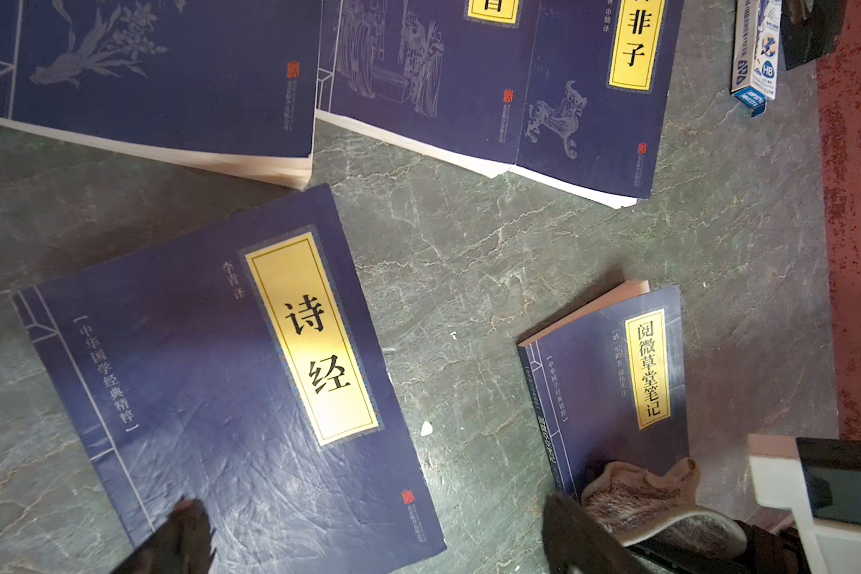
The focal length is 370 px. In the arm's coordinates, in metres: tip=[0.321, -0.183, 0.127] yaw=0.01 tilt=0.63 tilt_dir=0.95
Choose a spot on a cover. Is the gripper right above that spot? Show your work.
Cover: pixel (184, 68)
Going straight down, the gripper lands at: (309, 429)
Error right in the picture ≈ -0.054 m
Error up in the picture ≈ 0.151 m
Picture right, in the arm's axes = (cos(yaw), sin(yaw)) = (cos(0.01), sin(0.01)) = (1.000, 0.010)
Picture up, in the arm's axes = (-sin(yaw), cos(yaw)) = (-0.010, 1.000)
Move = error right × picture right + error up × picture up = -0.054 × (1.000, 0.010) + 0.151 × (-0.010, 1.000) = (-0.056, 0.150) m
Goal = tip + move = (0.321, -0.183) + (-0.056, 0.150) = (0.265, -0.033) m
Length of the move = √((-0.056)² + 0.150²) = 0.160 m
Lined up (within 0.02 m)? 0.160 ≥ 0.02, so no
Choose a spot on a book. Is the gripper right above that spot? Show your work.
Book: pixel (209, 350)
Going straight down, the gripper lands at: (309, 429)
Error right in the picture ≈ -0.043 m
Error up in the picture ≈ 0.035 m
Picture right, in the arm's axes = (cos(yaw), sin(yaw)) = (cos(0.01), sin(0.01)) = (1.000, 0.010)
Picture up, in the arm's axes = (-sin(yaw), cos(yaw)) = (-0.010, 1.000)
Move = error right × picture right + error up × picture up = -0.043 × (1.000, 0.010) + 0.035 × (-0.010, 1.000) = (-0.043, 0.035) m
Goal = tip + move = (0.321, -0.183) + (-0.043, 0.035) = (0.278, -0.148) m
Length of the move = √((-0.043)² + 0.035²) = 0.055 m
Lined up (within 0.02 m)? 0.055 ≥ 0.02, so no
